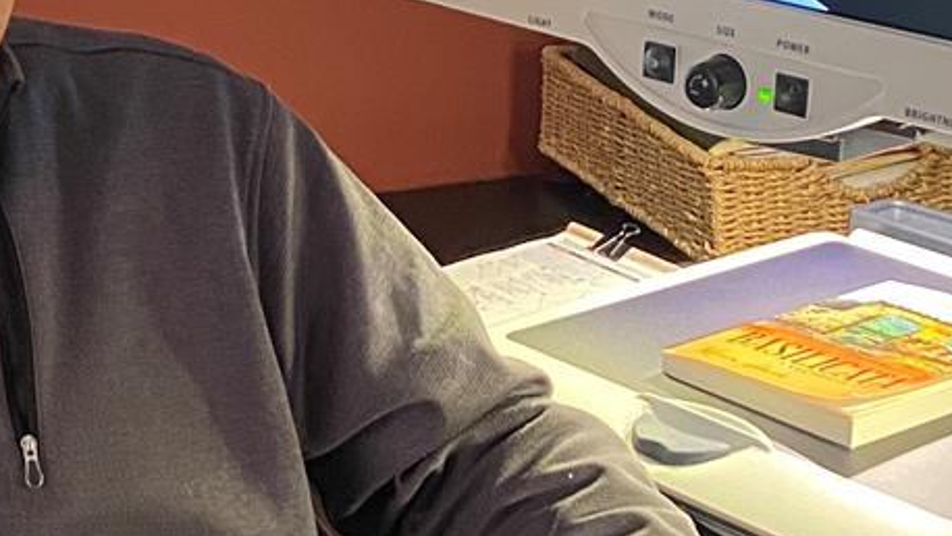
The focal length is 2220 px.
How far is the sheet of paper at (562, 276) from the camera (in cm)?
183.0
